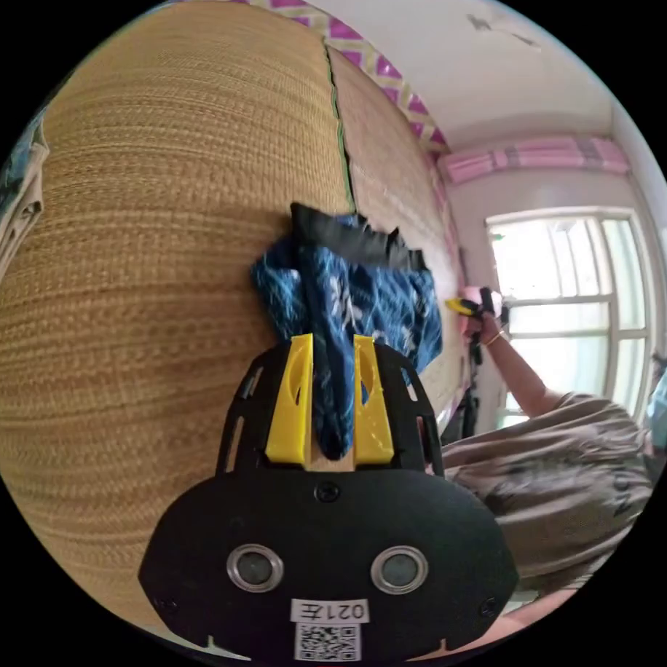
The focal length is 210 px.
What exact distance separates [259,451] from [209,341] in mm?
138

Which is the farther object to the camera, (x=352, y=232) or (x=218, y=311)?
(x=352, y=232)

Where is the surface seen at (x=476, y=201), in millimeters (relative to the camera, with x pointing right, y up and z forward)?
(1142, 1053, 1193)

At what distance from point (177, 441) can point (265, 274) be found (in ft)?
0.57

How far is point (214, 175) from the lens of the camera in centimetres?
15.7

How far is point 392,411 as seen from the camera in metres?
0.08

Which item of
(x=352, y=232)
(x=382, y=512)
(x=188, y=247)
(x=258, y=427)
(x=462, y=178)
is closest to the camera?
(x=382, y=512)

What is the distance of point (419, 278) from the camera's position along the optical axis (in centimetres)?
46.3

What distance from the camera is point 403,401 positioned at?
80mm

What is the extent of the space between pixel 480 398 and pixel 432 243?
4.357 ft

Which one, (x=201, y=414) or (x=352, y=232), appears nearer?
(x=201, y=414)

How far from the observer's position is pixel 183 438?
0.454 ft

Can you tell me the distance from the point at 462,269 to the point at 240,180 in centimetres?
156.1

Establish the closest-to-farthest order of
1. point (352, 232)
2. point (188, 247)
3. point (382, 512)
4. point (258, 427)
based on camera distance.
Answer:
point (382, 512) → point (258, 427) → point (188, 247) → point (352, 232)

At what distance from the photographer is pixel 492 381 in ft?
4.25

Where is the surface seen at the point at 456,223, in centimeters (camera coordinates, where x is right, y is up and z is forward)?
(98.7, 88.0, 133.9)

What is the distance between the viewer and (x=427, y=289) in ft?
1.57

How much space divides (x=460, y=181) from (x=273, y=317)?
1.95 m

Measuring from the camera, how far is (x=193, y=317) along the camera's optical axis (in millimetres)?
154

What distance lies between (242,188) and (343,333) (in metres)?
0.20

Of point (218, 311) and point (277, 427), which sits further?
point (218, 311)

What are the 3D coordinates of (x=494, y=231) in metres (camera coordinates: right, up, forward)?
(1.274, 0.805, 1.209)

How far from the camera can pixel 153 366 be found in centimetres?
12.7
